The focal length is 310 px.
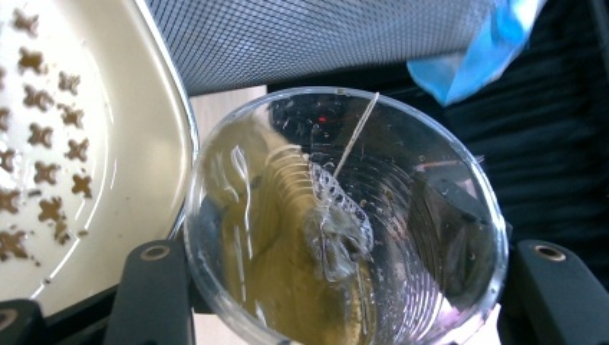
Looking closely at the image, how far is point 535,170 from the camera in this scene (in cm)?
158.0

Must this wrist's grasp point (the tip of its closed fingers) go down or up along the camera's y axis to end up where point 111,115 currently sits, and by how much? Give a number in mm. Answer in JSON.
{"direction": "up", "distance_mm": 27}

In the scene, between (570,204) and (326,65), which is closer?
(326,65)

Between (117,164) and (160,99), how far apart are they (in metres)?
0.028

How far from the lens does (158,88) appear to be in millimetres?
112

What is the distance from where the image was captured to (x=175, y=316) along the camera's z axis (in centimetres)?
5.2

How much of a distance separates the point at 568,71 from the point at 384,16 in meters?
1.876

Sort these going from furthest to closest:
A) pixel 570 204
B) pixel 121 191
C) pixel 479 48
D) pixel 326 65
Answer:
pixel 570 204 → pixel 326 65 → pixel 479 48 → pixel 121 191

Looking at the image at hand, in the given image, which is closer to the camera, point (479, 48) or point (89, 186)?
point (89, 186)

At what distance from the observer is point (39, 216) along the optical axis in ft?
0.292

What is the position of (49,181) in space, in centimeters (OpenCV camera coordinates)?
(-7.6, 0.3, 9.3)

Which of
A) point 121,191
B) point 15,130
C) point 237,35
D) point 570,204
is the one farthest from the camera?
point 570,204

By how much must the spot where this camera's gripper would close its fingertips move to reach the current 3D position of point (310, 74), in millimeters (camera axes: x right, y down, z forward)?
(-4, -81, 126)

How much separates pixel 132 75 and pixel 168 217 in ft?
0.172

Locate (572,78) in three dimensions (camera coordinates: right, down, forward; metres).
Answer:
(1.307, -0.457, 1.509)

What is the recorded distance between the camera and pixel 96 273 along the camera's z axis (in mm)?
93

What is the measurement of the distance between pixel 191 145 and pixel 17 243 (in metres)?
0.053

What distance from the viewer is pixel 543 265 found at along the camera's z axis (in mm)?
64

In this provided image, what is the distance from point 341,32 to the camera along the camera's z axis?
181 millimetres

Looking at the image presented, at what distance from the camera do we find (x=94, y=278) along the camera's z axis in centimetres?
9.2

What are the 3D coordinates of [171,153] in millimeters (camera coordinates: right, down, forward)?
(-49, -7, 114)

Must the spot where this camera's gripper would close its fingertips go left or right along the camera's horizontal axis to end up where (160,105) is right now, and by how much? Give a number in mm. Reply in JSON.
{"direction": "left", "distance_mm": 61}

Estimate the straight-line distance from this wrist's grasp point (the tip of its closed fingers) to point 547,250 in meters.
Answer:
0.064

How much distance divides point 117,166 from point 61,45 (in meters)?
0.042

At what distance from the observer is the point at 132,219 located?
103 millimetres

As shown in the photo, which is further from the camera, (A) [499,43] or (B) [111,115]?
(A) [499,43]

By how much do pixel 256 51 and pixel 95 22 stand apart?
0.371ft
